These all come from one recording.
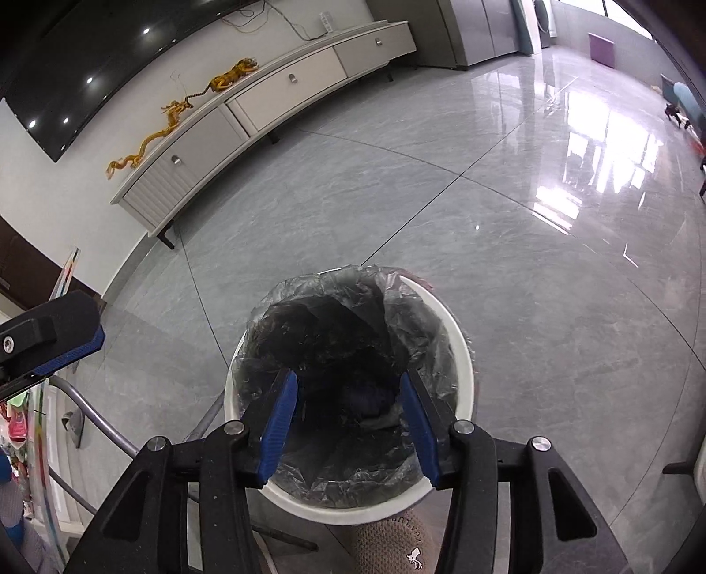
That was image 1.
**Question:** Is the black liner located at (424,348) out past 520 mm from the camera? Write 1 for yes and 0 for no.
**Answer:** 0

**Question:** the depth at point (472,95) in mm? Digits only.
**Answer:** 857

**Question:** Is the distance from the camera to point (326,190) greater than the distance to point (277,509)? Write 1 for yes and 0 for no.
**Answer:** 1

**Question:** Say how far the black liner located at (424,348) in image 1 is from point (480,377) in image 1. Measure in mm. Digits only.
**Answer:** 282

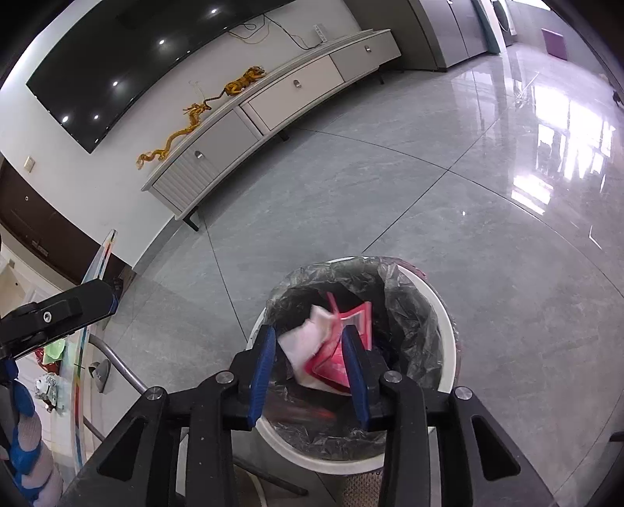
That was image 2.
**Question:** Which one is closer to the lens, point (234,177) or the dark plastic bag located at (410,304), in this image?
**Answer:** dark plastic bag located at (410,304)

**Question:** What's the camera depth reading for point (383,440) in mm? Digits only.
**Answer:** 164

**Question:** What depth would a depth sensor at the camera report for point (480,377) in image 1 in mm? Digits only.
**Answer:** 427

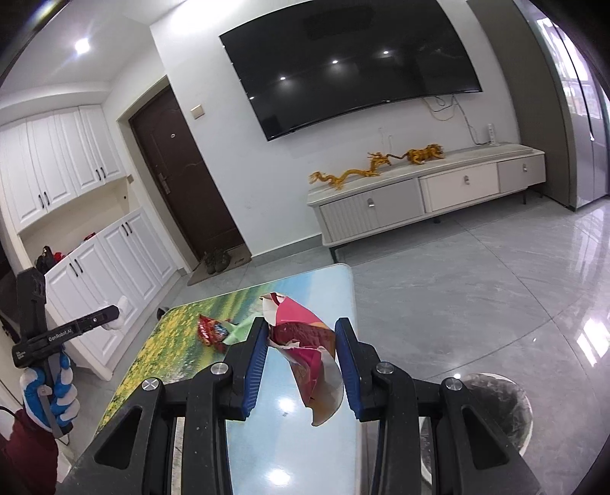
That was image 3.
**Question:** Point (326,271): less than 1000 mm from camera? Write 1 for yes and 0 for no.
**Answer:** 1

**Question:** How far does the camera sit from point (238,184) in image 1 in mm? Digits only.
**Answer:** 1097

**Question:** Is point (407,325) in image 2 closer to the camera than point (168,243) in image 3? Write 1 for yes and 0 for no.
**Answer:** 1

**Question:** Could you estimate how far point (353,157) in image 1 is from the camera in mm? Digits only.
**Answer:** 858

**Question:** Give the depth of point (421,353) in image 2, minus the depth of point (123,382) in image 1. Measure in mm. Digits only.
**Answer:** -617

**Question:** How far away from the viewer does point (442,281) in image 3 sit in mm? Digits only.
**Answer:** 941

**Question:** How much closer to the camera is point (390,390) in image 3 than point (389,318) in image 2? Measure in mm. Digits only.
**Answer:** 180

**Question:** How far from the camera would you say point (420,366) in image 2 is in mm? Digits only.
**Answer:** 194

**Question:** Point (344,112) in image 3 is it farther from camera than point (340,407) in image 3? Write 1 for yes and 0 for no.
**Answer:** 1

